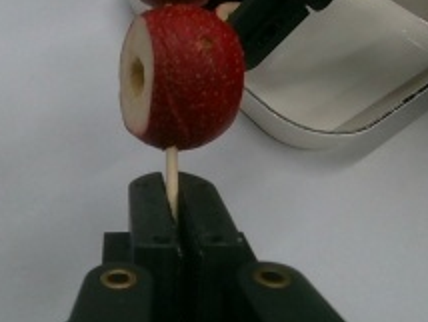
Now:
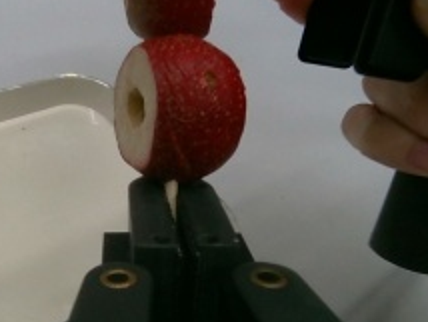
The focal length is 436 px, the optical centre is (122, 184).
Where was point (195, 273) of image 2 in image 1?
on the gripper
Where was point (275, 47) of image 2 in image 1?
out of view
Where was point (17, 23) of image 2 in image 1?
out of view
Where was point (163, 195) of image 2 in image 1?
on the gripper
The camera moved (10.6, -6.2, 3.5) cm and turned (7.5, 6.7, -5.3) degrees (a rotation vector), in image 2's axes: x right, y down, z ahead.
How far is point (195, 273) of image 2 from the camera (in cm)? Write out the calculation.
In image 1: it moves with the camera, so can't triangulate
Depth ~ 7.7 cm
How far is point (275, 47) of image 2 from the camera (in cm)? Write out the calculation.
In image 1: out of view, so can't triangulate
Depth ~ 38.3 cm
